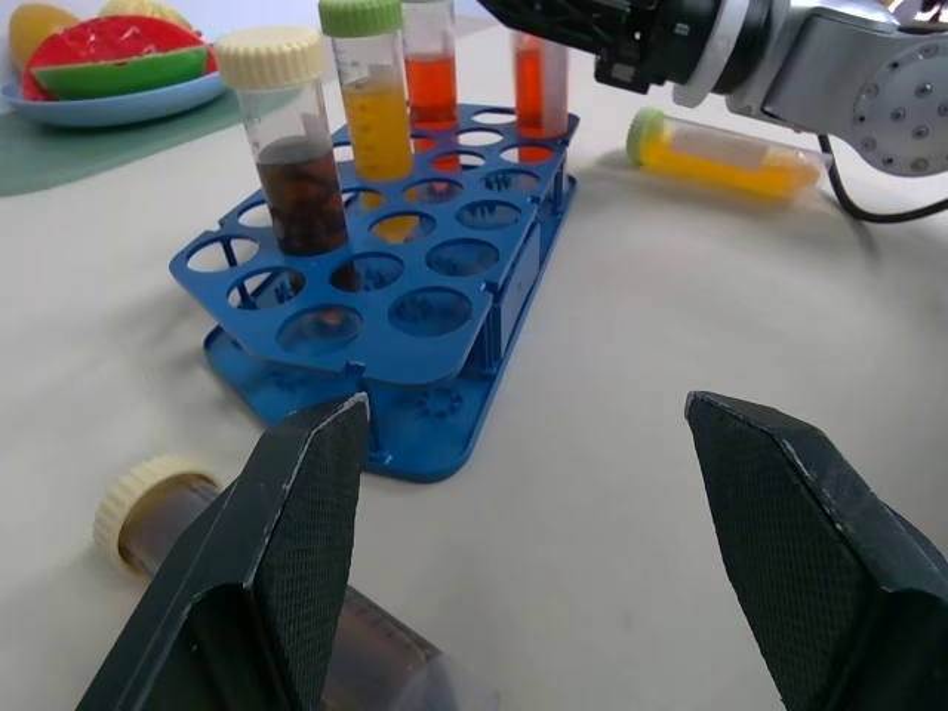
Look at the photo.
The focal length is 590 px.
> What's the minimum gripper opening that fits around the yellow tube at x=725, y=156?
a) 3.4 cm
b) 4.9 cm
a) 3.4 cm
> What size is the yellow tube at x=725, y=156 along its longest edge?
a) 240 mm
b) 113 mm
b) 113 mm
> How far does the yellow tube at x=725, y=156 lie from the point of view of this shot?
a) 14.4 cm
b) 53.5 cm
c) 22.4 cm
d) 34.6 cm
d) 34.6 cm
